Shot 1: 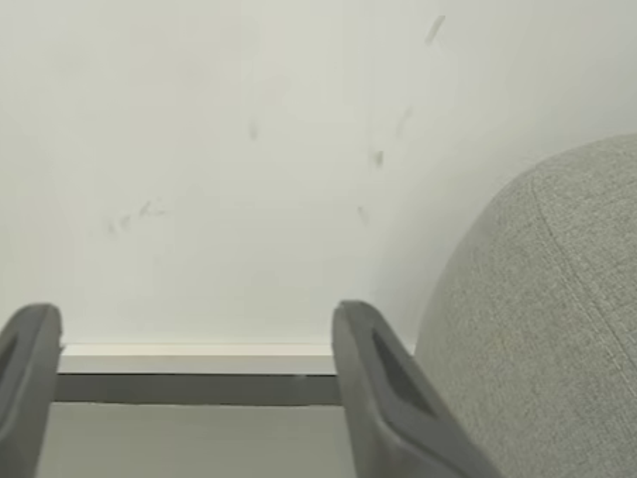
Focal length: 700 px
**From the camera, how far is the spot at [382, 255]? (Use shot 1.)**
556 mm, roughly.

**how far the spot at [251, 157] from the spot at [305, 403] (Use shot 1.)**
It comes to 249 mm.

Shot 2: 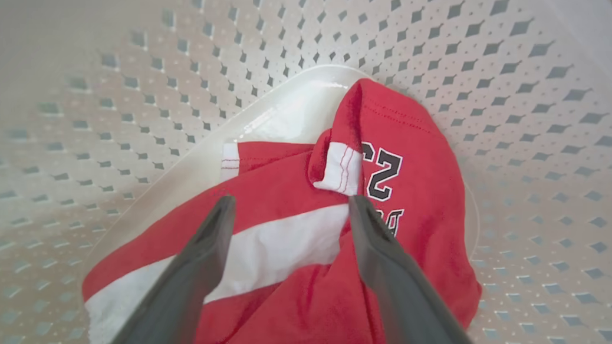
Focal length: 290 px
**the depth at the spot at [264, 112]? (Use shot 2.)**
218 mm, roughly.

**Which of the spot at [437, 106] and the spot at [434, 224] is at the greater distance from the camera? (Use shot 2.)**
The spot at [437, 106], by depth.

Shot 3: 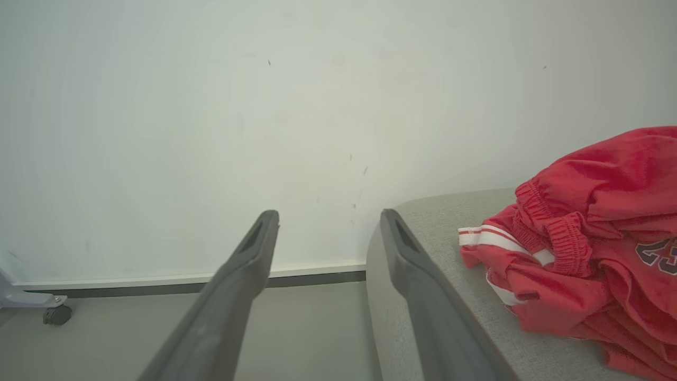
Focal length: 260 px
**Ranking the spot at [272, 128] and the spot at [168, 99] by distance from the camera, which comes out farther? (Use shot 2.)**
The spot at [272, 128], by depth.

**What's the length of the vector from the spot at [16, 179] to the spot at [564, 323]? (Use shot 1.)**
My estimate is 416 mm.

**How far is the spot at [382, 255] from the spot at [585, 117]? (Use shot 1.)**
Close to 169 mm.

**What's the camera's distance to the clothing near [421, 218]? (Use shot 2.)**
About 166 mm from the camera.

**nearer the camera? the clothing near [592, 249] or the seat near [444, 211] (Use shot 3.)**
I'd say the clothing.

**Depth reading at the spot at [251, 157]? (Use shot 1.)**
Somewhere near 513 mm.

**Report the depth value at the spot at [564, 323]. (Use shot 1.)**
The depth is 280 mm.

